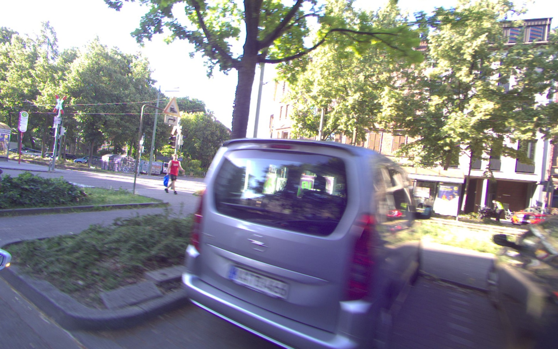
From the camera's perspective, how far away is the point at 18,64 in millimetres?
35121

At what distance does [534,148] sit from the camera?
32855 mm

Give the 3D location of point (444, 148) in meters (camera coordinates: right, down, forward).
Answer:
(10.76, -2.12, 18.77)

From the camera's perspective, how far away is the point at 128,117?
34.8 meters

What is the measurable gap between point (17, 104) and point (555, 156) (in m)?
61.6

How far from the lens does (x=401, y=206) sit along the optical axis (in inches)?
98.9

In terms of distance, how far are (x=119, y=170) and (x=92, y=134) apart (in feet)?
28.5

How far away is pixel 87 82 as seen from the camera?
31.5 m

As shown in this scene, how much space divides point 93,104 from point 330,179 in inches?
1471

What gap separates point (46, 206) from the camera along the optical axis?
22.0 feet

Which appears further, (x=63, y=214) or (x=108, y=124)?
(x=108, y=124)

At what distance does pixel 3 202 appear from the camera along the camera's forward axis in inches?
241

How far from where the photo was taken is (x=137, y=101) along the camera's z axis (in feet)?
110

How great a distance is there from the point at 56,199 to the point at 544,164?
3704 cm

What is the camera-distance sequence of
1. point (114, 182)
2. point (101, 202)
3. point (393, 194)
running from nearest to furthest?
point (393, 194), point (101, 202), point (114, 182)

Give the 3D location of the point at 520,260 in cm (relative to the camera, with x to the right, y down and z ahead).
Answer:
(292, 91, 348)

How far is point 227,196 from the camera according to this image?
2691mm

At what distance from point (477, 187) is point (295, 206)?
120ft

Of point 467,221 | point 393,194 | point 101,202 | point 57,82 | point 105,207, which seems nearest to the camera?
point 393,194

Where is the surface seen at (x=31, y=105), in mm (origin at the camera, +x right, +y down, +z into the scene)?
(-31040, -9186, 35807)

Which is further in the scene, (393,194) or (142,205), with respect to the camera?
(142,205)

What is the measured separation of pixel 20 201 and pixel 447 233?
11.2 metres

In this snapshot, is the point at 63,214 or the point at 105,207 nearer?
the point at 63,214
